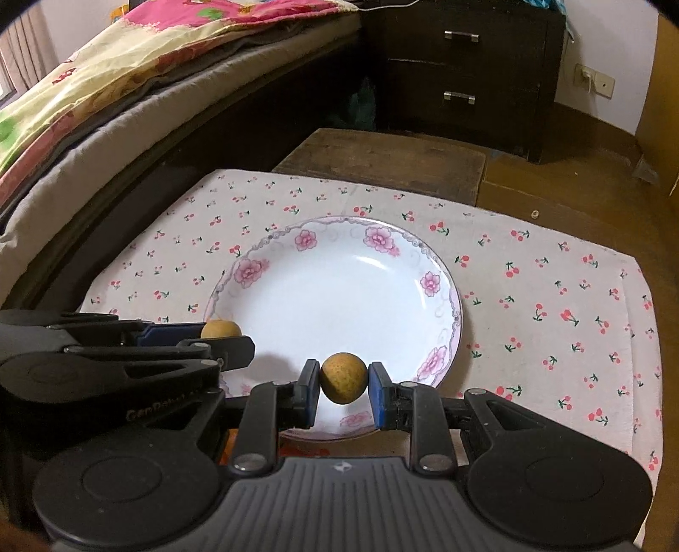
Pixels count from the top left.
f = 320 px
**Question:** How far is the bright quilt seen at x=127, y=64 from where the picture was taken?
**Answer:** 29.2 cm

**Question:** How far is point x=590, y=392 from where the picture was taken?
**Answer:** 18.2 cm

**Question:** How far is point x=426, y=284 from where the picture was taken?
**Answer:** 24.1 cm

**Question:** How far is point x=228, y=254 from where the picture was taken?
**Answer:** 31.7 cm

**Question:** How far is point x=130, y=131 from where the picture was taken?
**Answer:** 29.8 cm

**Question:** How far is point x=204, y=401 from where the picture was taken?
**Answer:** 8.1 cm

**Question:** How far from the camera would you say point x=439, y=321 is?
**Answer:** 21.7 cm

